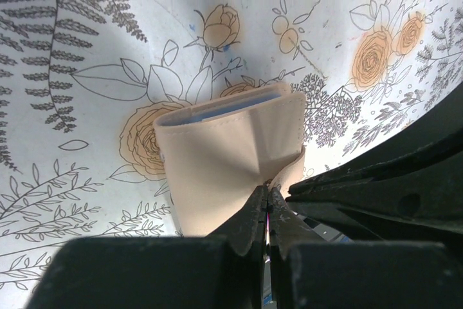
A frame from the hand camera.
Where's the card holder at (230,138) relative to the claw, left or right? Left
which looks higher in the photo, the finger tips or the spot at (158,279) The finger tips
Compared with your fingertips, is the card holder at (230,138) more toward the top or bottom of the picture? Top
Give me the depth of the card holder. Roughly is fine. 5 in
